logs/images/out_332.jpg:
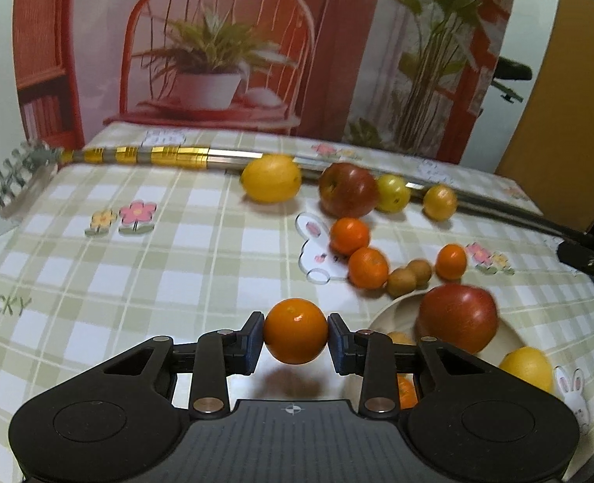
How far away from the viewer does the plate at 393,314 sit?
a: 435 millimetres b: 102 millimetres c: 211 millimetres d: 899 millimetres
c
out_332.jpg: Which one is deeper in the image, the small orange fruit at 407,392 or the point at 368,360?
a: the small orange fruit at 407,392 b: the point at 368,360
a
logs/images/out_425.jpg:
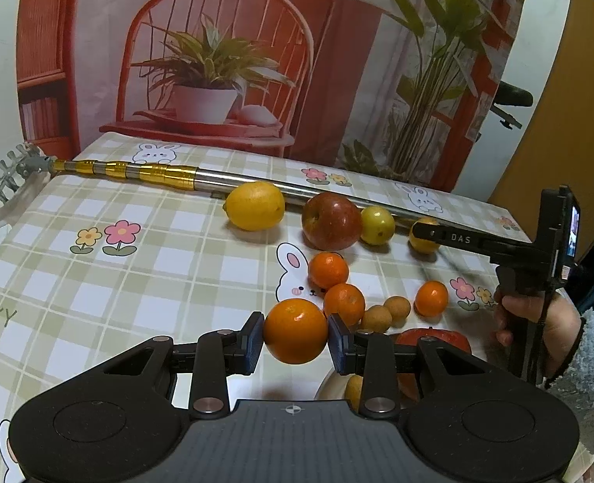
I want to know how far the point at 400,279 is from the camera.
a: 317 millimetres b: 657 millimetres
a
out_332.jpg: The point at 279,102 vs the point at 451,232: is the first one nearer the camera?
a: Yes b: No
b
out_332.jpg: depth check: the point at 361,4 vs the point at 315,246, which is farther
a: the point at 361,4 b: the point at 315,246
a
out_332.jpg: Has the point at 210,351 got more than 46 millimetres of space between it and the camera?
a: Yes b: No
a
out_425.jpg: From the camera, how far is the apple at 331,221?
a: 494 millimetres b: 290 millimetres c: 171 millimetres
b
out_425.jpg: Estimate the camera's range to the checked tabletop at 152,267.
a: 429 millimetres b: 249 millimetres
b
